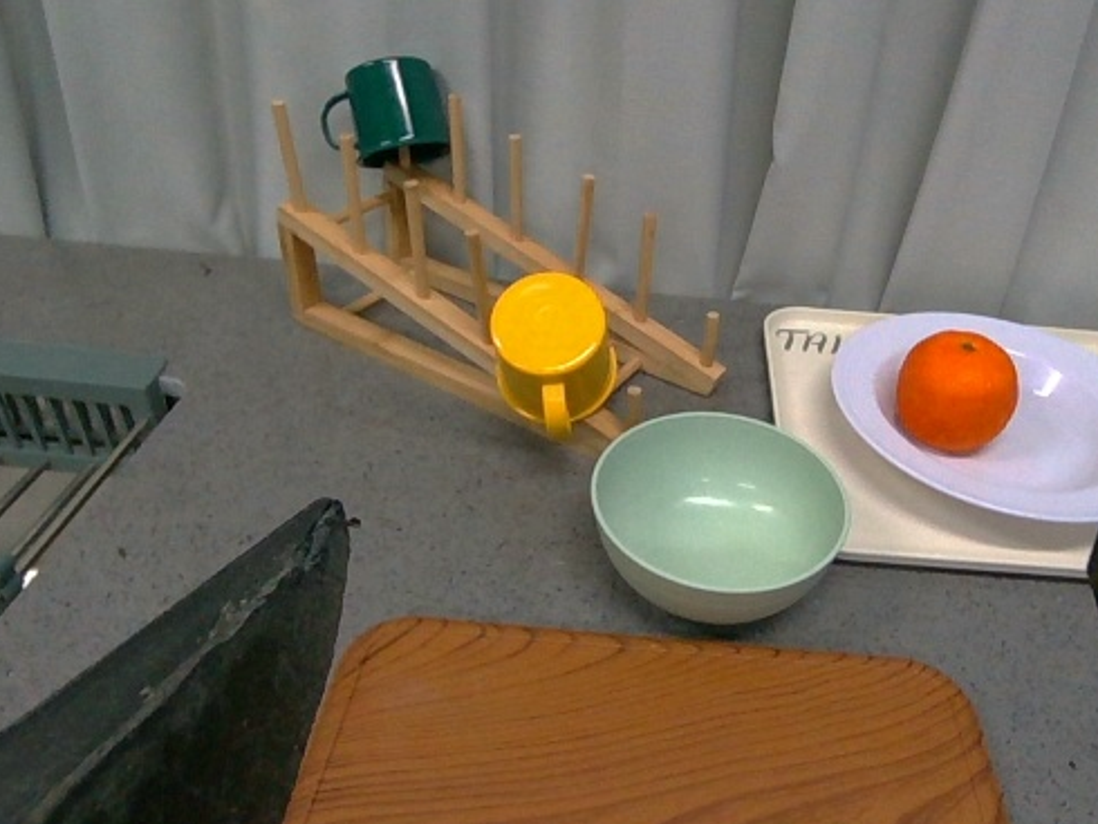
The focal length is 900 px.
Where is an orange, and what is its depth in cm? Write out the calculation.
Position in the image: (955, 390)
Opposite edges: (928, 446), (983, 336)
Size in the image = √((983 − 928)² + (446 − 336)²) = 123 px
True size ≈ 7.9 cm
Depth = focal length × true size ÷ size in the image = 900 × 7.9 ÷ 123 = 57.8 cm
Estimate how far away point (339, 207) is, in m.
0.753
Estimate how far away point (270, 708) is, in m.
0.082
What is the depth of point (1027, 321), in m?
0.761
